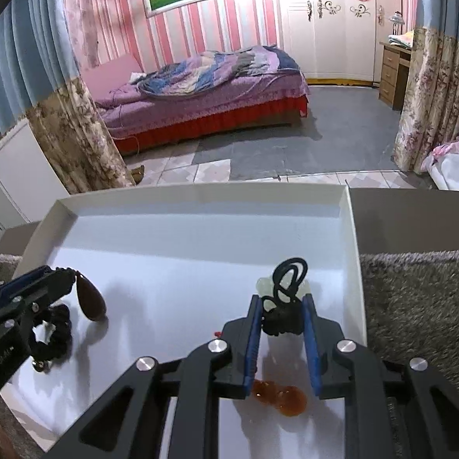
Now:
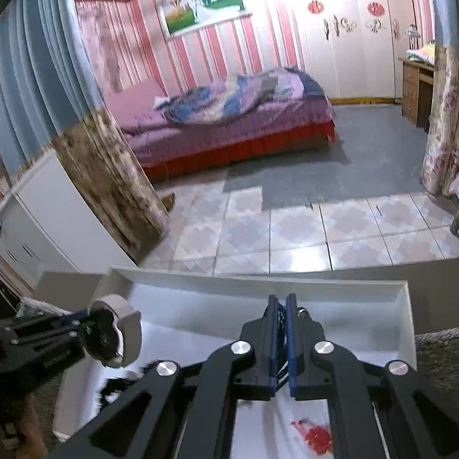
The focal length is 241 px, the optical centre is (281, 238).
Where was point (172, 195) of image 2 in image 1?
[141, 167]
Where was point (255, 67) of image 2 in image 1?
[233, 45]
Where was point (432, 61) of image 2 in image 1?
[412, 44]
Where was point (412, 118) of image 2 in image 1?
[388, 101]
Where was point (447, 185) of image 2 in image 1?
[419, 163]
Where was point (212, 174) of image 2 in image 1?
[182, 147]
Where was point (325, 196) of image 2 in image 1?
[294, 169]
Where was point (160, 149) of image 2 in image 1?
[132, 122]
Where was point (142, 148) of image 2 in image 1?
[115, 121]
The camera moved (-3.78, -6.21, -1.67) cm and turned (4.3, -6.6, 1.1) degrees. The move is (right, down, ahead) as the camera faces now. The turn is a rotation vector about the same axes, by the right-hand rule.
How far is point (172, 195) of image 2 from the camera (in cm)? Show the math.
Match in image 1: (141, 167)
Lens distortion: too large to triangulate
Estimated depth ≈ 179.6 cm
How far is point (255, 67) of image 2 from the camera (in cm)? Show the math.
Match in image 1: (233, 45)
Lens distortion: too large to triangulate
Estimated depth ≈ 285.6 cm
